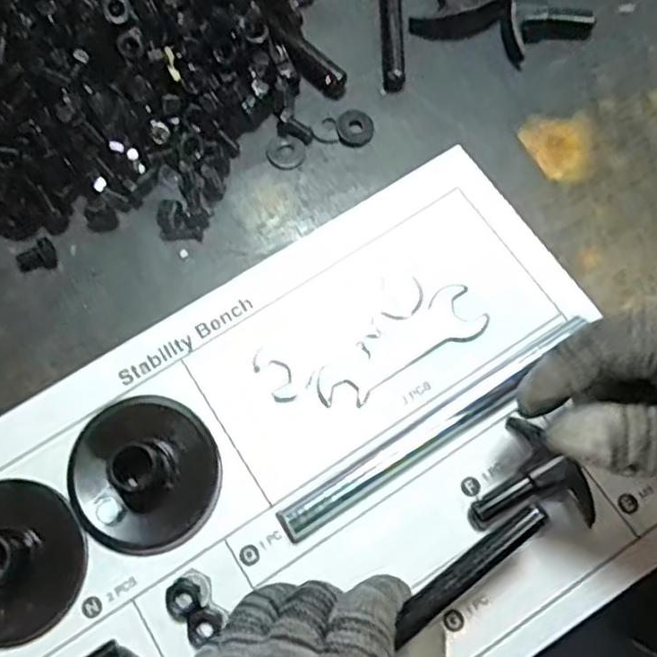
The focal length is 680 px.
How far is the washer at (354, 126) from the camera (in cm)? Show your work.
Opposite edges: (335, 128), (374, 128)
True span ≈ 2.2 cm
Span in pixels = 374 - 335 = 39 px
Distance from the camera = focal length × true span / span in pixels = 680 × 2.2 / 39 = 38.4 cm
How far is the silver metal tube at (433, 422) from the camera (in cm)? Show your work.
Opposite edges: (285, 529), (585, 322)
True span ≈ 17.9 cm
Span in pixels = √((585 - 285)² + (529 - 322)²) = 364 px
Distance from the camera = focal length × true span / span in pixels = 680 × 17.9 / 364 = 33.4 cm
